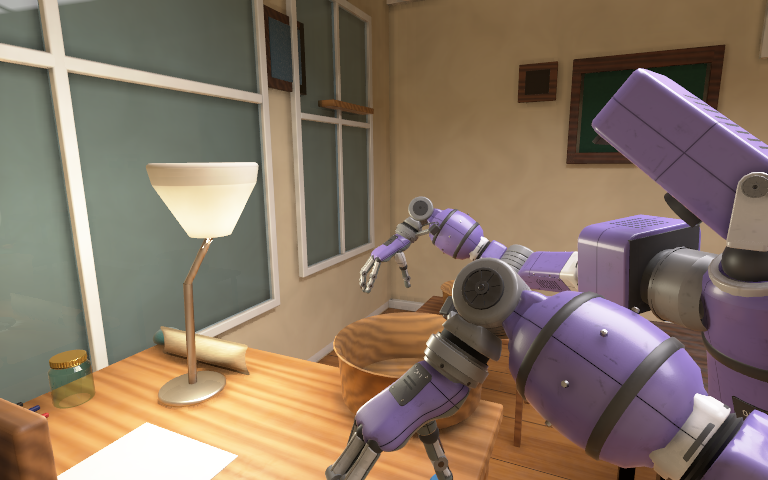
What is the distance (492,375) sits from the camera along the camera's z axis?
107.03 inches

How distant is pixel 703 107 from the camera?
56.0 cm

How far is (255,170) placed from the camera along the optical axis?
1.05 meters

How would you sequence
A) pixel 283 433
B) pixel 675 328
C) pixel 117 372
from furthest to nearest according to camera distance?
pixel 675 328
pixel 117 372
pixel 283 433

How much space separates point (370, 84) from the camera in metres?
3.25

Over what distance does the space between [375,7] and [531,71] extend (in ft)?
4.29

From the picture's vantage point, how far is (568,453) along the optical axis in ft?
6.54

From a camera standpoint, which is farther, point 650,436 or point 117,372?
point 117,372

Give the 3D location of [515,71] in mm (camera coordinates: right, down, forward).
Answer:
(998, -1278, 3222)

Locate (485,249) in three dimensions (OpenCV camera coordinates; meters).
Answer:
(0.254, 0.024, 1.064)

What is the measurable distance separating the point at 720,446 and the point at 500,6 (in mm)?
3536

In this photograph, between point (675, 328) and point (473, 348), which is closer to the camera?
point (473, 348)

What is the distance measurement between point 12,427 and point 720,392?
3.298ft

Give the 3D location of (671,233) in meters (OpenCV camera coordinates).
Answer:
(0.464, -0.010, 0.686)

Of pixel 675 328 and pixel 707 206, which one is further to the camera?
pixel 675 328

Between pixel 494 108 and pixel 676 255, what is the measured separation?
2.91m

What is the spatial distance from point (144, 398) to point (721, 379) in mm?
1308

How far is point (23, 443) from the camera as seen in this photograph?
547mm

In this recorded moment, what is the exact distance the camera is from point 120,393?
1203mm

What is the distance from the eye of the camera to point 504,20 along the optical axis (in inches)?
125.73

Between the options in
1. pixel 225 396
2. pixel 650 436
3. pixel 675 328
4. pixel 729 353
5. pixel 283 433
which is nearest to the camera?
pixel 650 436

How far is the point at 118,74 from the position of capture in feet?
4.95

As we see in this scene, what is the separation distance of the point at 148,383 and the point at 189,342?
228 mm
